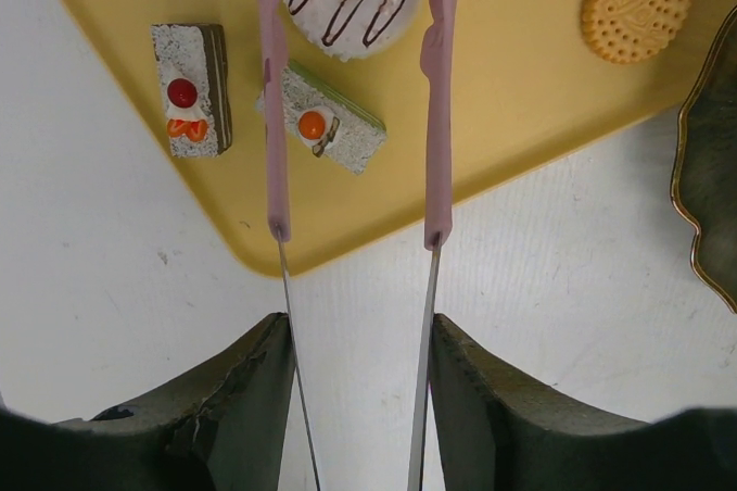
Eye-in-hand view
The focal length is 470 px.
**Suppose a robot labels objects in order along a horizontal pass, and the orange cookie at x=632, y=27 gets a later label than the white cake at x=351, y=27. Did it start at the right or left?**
left

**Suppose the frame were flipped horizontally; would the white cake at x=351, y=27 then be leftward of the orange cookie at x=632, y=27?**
no

